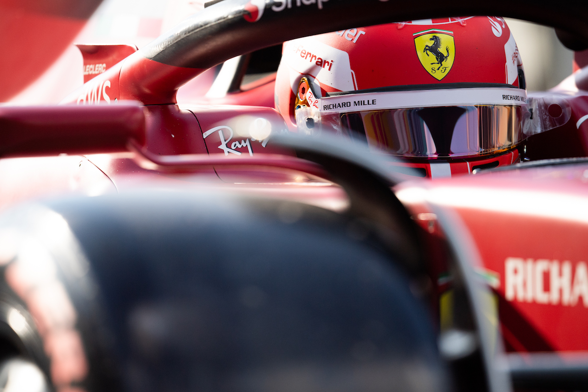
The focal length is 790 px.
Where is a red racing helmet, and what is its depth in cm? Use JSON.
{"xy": [411, 90], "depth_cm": 91.5}
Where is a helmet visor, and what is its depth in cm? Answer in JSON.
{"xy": [433, 129], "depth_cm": 90.7}
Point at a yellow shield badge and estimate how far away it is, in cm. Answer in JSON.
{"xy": [436, 51], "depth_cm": 94.3}
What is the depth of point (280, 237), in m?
0.528
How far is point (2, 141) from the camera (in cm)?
61.4
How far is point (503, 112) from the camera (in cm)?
94.2
